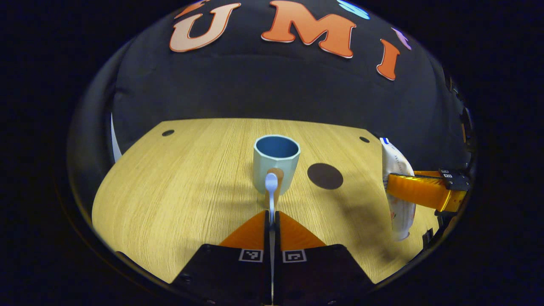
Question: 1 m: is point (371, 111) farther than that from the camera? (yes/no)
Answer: No

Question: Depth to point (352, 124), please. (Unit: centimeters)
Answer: Roughly 61.9 cm

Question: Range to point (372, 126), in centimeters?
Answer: Roughly 62.3 cm

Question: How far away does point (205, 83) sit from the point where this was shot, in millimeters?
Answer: Roughly 436 mm

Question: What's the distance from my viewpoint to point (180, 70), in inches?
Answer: Roughly 14.2 in

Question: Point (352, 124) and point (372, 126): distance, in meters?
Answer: Roughly 0.170 m

